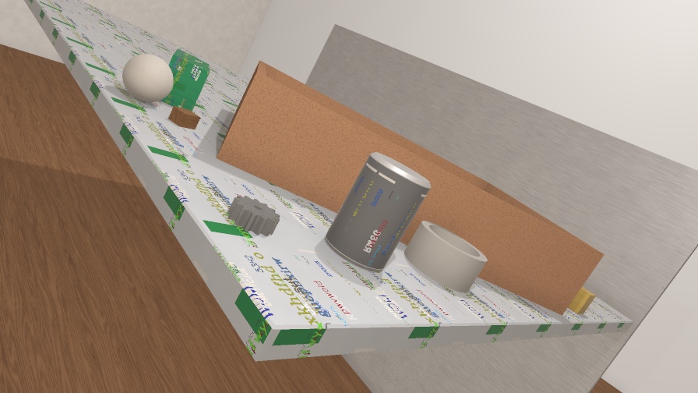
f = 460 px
Along the optical axis, the spot at pixel column 429, row 377 is offset behind the block at column 184, row 118 by 77.3 cm.
Looking through the camera, the gear at column 253, row 215 is about 41.8 cm away.
Measured in 3D, the distance from the block at column 184, row 118 to the spot at pixel column 26, row 120 is 198.9 cm.
Of the spot at pixel column 26, row 120 and the spot at pixel column 503, row 210, the one with the larger depth is the spot at pixel column 26, row 120.
For the spot at pixel column 551, row 245 versus the spot at pixel column 11, row 97, closer to the camera is the spot at pixel column 551, row 245.
From the look of it, the ball at column 147, row 78 is 62.9 cm from the camera.
